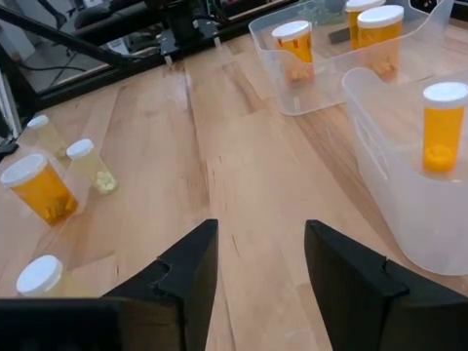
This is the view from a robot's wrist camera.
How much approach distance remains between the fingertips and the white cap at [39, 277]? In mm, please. Roughly 63 millimetres.
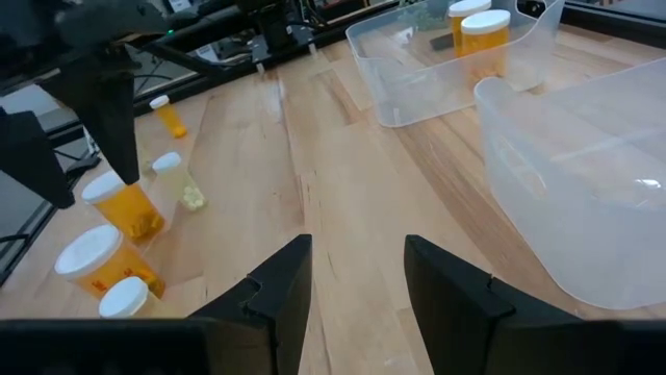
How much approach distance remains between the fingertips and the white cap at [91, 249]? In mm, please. Roughly 110 millimetres.
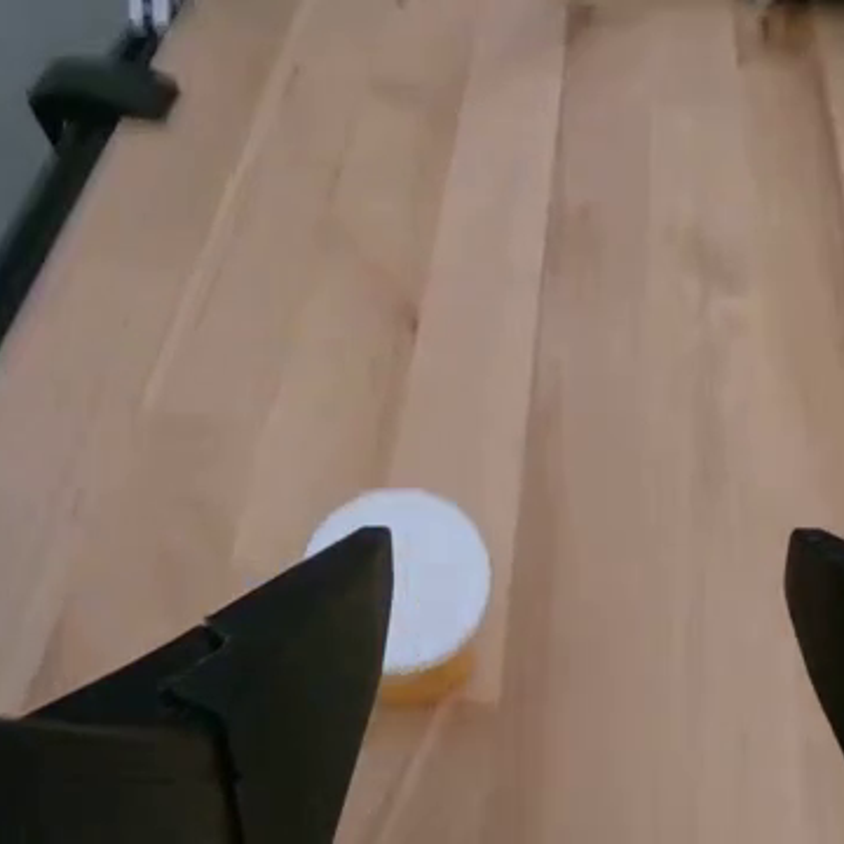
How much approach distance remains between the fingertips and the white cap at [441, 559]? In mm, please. Roughly 65 millimetres.
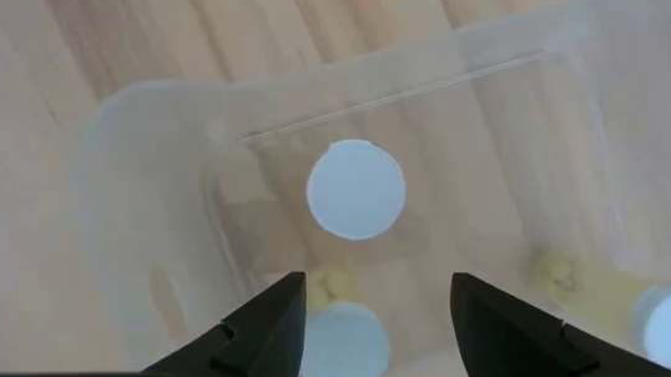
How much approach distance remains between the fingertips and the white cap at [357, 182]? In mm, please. Roughly 9 millimetres.
